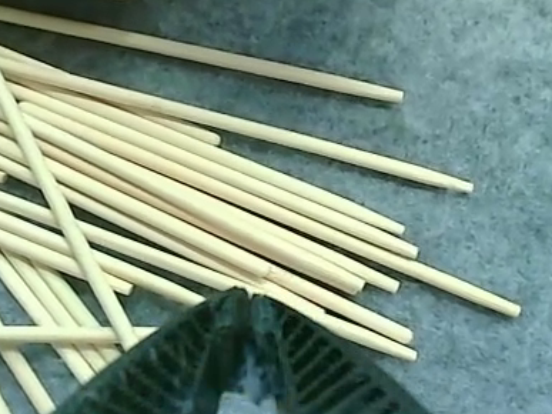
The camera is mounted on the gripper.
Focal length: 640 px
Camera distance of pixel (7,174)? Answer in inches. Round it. 9 in.
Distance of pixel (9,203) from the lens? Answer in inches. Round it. 9 in.
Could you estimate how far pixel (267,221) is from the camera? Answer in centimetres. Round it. 23 cm.
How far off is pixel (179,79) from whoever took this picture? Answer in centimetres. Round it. 24 cm.
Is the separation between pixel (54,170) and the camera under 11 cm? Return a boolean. False
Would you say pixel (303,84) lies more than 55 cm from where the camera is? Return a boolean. False
